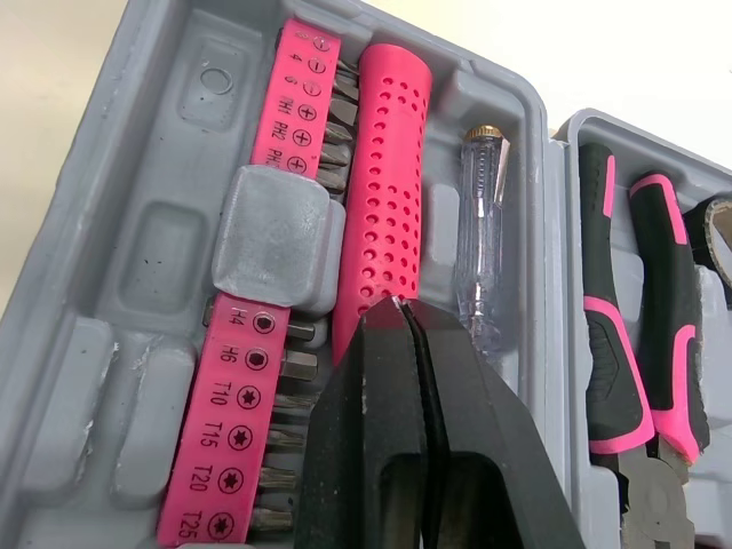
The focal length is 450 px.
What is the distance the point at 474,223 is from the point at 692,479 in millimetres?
105

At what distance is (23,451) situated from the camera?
7.7 centimetres

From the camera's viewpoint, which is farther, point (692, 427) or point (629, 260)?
point (629, 260)

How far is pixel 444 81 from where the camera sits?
0.433 ft

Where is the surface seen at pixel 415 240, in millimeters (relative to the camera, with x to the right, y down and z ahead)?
(13, -10, 113)

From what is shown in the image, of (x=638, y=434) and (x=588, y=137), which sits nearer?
(x=638, y=434)

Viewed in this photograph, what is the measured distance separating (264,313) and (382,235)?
3.4 cm

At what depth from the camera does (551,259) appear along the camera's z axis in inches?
4.87

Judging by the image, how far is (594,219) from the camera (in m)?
0.14

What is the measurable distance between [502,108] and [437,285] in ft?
0.19

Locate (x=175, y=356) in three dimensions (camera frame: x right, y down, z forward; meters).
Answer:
(-0.037, 0.015, 0.088)

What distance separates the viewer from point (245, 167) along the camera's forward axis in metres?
0.10

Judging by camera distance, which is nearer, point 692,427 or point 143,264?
point 143,264

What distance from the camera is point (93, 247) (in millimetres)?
88

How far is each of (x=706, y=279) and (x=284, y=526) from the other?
0.523 feet

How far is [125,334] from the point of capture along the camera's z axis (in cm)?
9.0

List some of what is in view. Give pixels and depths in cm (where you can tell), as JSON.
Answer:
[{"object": "pliers", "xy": [666, 297], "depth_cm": 14.7}, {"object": "pink handle", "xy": [383, 172], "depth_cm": 11.3}, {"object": "clear-bodied tester", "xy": [483, 229]}]

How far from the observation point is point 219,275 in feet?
0.30
